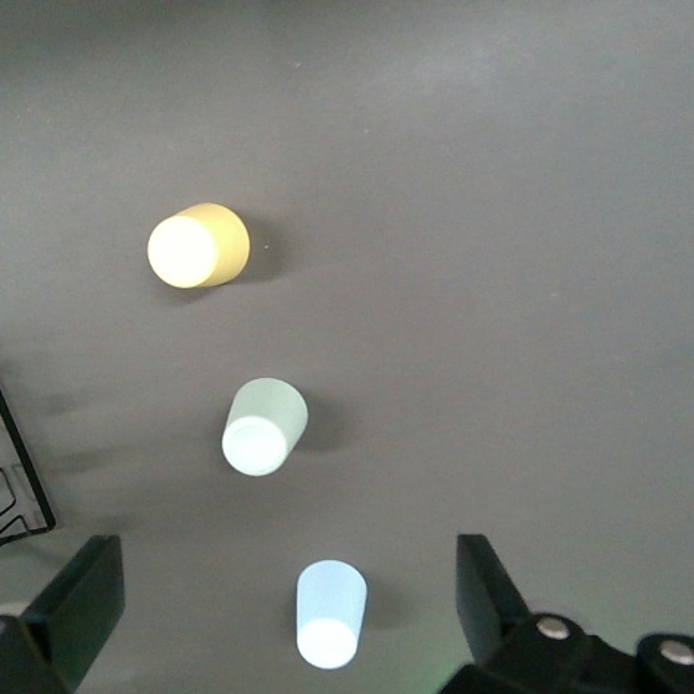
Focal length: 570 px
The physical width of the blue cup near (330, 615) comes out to 7 centimeters.
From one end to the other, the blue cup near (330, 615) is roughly 11 centimeters.
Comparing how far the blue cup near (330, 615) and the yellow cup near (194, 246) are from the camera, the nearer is the yellow cup.
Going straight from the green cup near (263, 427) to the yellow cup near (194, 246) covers 16 centimeters.
